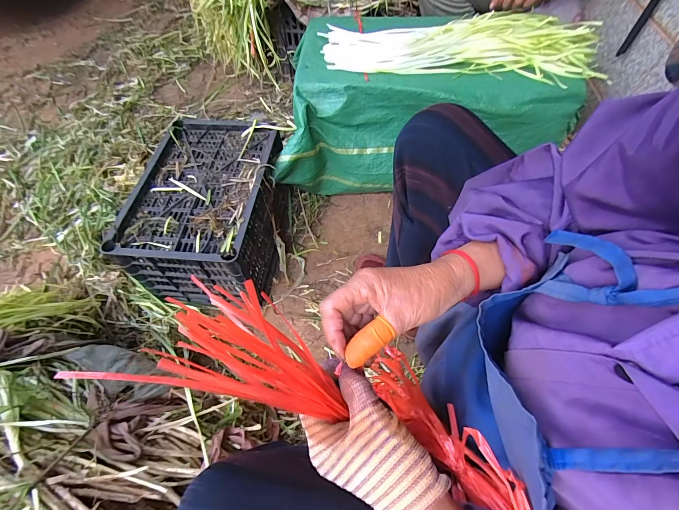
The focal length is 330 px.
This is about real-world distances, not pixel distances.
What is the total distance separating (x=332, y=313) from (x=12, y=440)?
455 millimetres

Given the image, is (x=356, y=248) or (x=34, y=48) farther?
(x=34, y=48)

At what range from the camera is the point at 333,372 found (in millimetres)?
290

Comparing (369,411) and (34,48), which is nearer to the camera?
(369,411)

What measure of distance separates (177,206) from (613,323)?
72.3 cm

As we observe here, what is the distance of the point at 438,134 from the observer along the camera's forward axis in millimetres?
430

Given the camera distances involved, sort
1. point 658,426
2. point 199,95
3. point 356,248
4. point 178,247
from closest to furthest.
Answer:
1. point 658,426
2. point 178,247
3. point 356,248
4. point 199,95

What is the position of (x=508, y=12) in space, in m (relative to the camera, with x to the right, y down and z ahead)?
(0.413, -0.594, 0.812)

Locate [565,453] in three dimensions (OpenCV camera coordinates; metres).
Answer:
(0.136, 0.119, 0.199)

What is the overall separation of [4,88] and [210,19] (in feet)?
2.865

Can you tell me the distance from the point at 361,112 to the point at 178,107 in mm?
770

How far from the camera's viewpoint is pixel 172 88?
124.3cm

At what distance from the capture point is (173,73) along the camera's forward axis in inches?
50.54

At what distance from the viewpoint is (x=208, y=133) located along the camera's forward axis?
2.692 feet

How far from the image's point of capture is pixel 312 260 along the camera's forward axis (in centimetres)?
86.6

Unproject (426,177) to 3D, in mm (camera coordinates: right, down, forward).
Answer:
(119, -106, 453)

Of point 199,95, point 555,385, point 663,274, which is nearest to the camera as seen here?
point 663,274

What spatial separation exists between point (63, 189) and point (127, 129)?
0.286 meters

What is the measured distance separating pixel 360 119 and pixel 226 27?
61.3 centimetres

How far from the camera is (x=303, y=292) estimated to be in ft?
2.682

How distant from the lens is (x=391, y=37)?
787mm

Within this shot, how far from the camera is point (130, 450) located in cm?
45.7

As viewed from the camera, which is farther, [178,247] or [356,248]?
[356,248]
